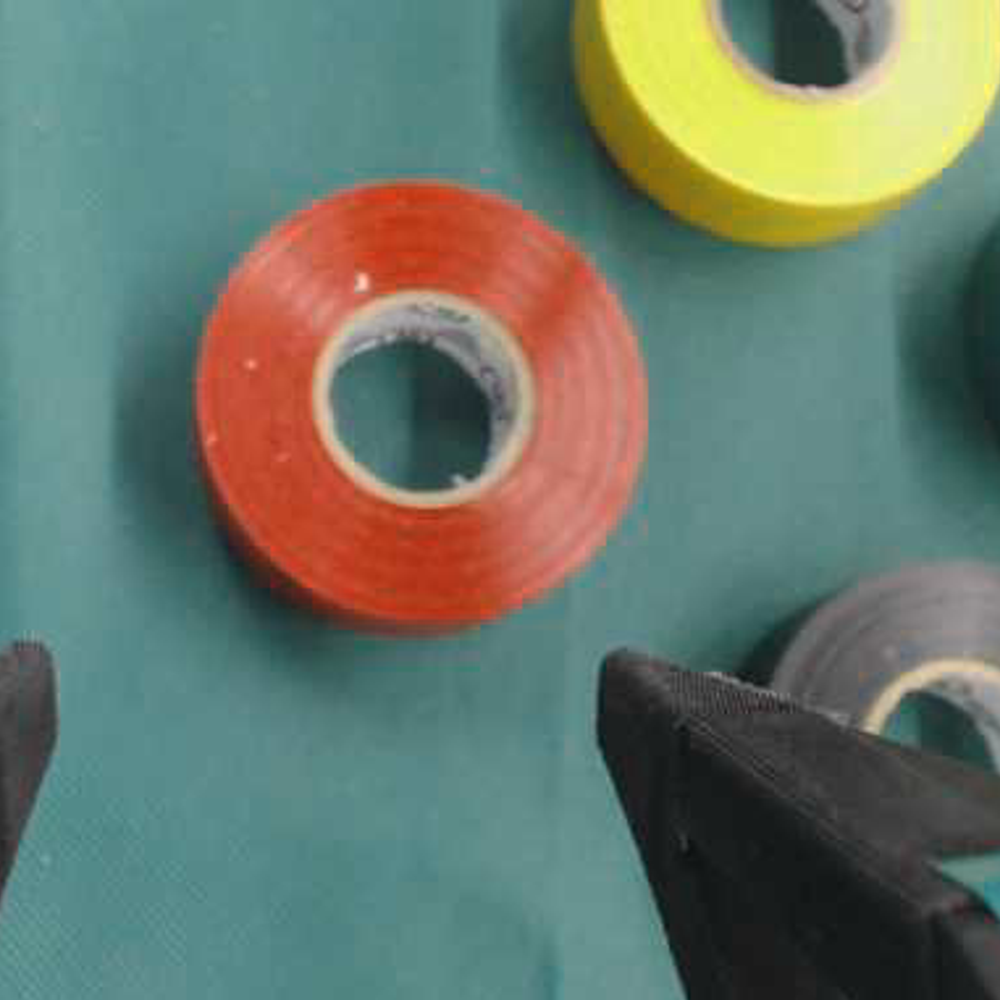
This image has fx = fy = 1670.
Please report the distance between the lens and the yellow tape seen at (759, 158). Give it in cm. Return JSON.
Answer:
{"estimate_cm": 28.4}
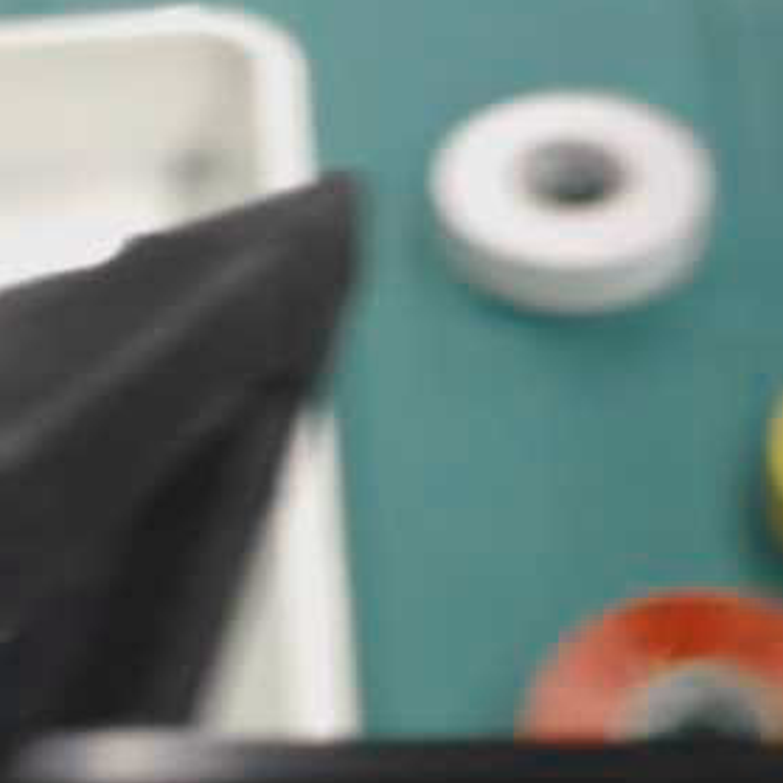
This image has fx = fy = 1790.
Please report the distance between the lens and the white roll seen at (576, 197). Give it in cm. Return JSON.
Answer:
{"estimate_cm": 53.6}
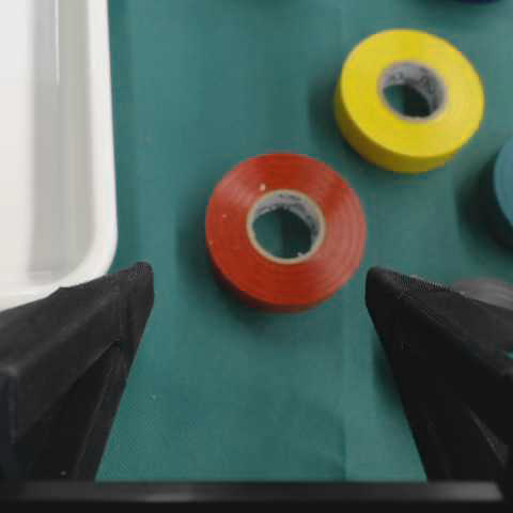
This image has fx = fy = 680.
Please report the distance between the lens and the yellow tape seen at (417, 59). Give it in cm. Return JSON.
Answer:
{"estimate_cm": 34.8}
